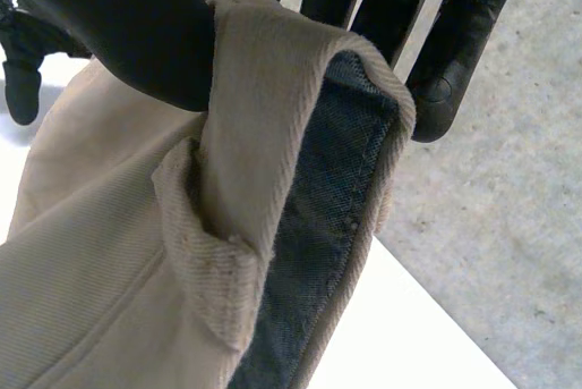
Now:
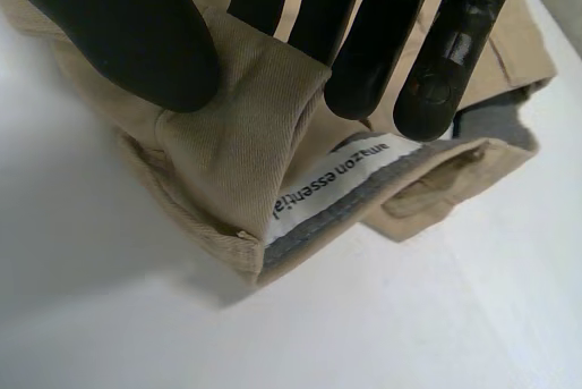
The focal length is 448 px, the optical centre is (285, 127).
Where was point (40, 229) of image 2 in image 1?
out of view
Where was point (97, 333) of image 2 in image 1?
out of view
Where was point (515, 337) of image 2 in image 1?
out of view
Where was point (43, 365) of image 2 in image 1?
out of view
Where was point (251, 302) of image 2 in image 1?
out of view
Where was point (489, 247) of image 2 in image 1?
out of view
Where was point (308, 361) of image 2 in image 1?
out of view
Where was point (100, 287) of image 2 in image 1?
out of view
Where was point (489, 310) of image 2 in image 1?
out of view
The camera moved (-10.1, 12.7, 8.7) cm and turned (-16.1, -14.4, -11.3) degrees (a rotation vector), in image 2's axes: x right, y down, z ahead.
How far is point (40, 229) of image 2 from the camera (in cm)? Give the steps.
Same point in image 1: out of view, so can't triangulate
Depth ≈ 12.4 cm
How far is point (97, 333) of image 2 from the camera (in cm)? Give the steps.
Same point in image 1: out of view, so can't triangulate
Depth ≈ 12.1 cm
